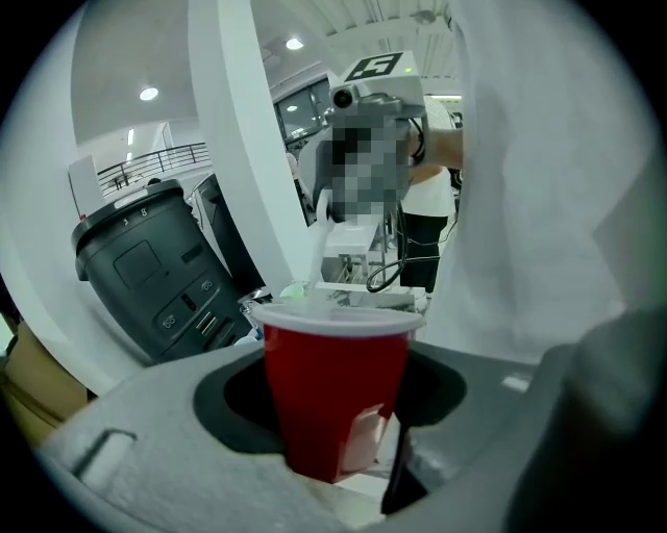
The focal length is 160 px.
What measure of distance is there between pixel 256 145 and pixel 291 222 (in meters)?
0.321

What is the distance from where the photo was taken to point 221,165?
0.476m

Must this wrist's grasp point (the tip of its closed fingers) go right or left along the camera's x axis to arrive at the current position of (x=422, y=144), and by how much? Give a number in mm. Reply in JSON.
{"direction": "right", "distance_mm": 87}

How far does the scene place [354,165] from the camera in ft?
0.287

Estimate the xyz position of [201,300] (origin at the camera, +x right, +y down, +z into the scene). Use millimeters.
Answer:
(-594, 167, 578)

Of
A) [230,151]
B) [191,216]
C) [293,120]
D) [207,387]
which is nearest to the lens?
[207,387]

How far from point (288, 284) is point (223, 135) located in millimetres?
664

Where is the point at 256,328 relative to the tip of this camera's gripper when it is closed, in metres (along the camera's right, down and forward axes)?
(-0.197, 0.108, 0.240)

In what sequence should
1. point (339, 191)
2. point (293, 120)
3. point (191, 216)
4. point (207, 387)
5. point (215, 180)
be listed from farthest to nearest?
point (293, 120) > point (215, 180) > point (191, 216) > point (339, 191) > point (207, 387)

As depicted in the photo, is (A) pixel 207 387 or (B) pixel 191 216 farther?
(B) pixel 191 216

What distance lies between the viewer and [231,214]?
614 millimetres

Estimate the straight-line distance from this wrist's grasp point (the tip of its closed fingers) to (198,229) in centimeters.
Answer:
85.8

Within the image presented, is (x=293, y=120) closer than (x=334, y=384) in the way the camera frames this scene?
No

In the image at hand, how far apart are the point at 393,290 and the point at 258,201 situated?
53.2 cm

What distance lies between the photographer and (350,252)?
2.423 ft

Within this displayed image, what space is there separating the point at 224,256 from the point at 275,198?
77.7cm

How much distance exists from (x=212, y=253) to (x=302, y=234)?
1.552 feet

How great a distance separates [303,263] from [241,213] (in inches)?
13.78

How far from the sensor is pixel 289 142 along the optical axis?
14.431ft

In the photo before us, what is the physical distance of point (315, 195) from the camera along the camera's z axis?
91 mm

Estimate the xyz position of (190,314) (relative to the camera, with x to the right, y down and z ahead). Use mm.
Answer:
(-611, 220, 515)

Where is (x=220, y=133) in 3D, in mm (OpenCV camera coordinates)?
(-407, -469, 394)

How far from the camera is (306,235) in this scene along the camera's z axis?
0.735 meters

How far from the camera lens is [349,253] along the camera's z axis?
74.2cm

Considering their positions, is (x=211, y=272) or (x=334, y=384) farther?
(x=211, y=272)

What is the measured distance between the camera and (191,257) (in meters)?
0.553

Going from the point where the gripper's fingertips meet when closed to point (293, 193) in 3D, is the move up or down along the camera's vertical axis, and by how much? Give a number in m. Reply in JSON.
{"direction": "up", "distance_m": 0.354}
